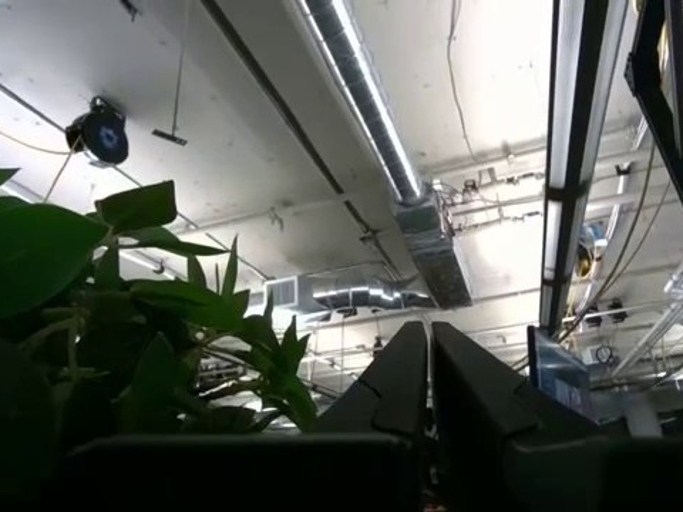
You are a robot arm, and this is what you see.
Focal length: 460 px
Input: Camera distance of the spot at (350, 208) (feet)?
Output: 11.4 feet
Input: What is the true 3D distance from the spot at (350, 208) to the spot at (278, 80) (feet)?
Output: 4.0 feet
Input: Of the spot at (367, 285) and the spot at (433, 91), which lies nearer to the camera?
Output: the spot at (433, 91)
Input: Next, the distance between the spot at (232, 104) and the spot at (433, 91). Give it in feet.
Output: 3.7 feet
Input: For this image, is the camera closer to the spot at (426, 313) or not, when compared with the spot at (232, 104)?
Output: no
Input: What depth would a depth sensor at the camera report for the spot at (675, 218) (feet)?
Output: 10.6 feet
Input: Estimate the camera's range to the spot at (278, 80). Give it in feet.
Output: 8.2 feet
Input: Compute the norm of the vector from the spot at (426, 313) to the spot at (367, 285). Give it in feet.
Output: 3.1 feet
